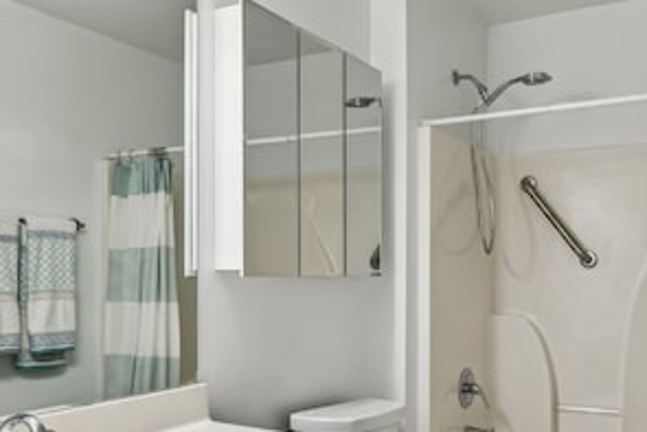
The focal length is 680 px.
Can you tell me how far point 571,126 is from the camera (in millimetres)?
3077

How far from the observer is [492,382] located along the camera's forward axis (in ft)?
10.1

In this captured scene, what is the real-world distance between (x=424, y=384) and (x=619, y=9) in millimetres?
1901

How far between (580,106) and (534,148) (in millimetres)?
866

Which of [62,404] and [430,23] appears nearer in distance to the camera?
[62,404]

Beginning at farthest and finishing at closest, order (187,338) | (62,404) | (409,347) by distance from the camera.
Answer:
1. (409,347)
2. (187,338)
3. (62,404)

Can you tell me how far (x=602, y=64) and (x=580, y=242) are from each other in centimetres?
81

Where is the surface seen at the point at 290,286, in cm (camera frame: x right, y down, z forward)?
(-10, 23, 216)

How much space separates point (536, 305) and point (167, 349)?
1.95m

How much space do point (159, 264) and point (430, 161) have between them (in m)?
1.24

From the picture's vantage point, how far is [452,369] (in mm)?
2710

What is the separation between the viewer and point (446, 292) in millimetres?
2699

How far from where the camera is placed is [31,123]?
150cm

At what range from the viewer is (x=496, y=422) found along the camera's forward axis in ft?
9.90

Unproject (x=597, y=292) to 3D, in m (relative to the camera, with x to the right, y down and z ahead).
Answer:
(1.26, 0.35, 2.95)

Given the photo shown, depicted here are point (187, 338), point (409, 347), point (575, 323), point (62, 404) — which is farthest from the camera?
point (575, 323)

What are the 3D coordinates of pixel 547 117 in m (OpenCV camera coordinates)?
(1.06, -0.46, 3.14)

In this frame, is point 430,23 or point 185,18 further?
point 430,23

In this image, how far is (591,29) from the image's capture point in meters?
3.07

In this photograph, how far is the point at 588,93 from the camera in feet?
9.99

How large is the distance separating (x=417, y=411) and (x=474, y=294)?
0.70 meters

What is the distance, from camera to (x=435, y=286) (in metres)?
2.60
